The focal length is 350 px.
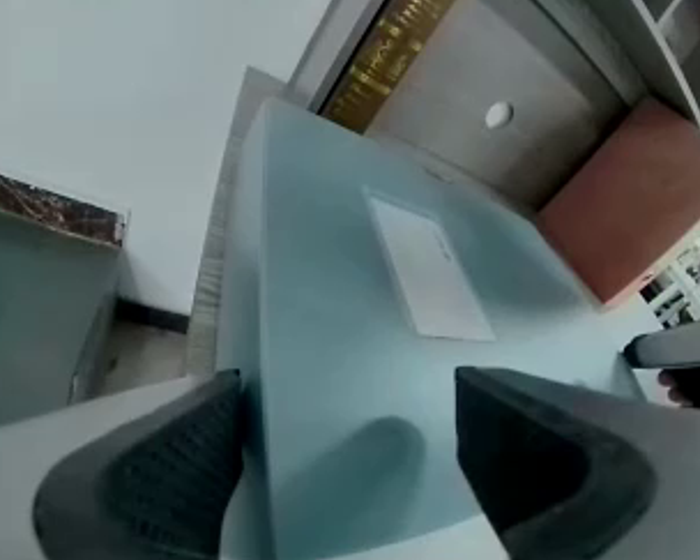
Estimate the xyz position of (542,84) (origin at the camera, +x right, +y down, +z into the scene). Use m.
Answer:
(0.313, -0.299, 0.453)

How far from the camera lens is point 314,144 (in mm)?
152

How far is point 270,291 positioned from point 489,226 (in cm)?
16.2

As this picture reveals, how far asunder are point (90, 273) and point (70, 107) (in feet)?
0.93

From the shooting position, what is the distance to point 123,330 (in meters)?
0.74

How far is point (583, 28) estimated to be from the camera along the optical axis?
0.36 metres

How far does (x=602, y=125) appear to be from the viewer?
1.749ft

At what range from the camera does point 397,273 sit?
0.448 feet

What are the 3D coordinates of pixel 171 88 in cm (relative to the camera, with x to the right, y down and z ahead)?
(-23.7, -24.1, 37.7)

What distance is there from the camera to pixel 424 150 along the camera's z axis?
1.717 ft

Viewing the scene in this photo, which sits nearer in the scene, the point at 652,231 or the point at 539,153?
the point at 652,231

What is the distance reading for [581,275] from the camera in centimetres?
57.2

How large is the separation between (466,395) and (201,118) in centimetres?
47.0

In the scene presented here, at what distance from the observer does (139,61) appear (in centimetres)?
34.0

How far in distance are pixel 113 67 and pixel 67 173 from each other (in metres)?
0.20

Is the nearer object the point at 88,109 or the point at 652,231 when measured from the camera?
the point at 88,109

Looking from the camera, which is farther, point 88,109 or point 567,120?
point 567,120
